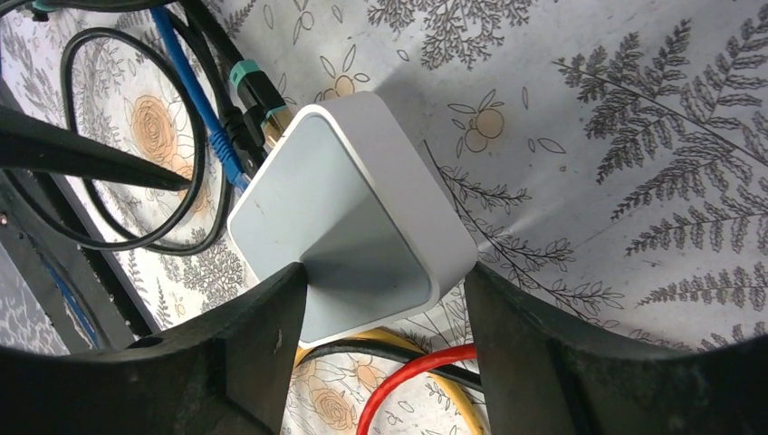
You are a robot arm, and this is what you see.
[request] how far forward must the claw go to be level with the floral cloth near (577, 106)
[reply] 24 mm
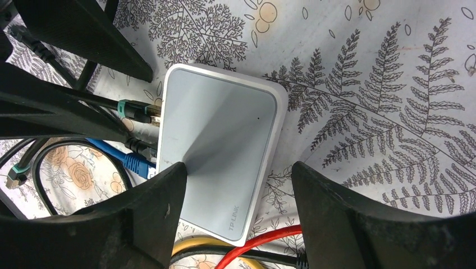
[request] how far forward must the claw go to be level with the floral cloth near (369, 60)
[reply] 29 mm
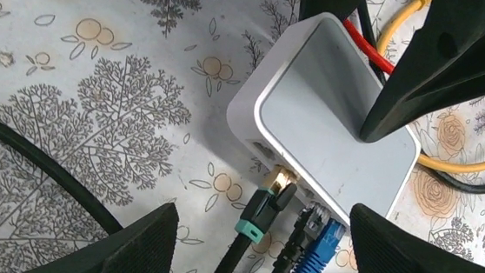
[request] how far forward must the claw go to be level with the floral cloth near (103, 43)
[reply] 73 mm
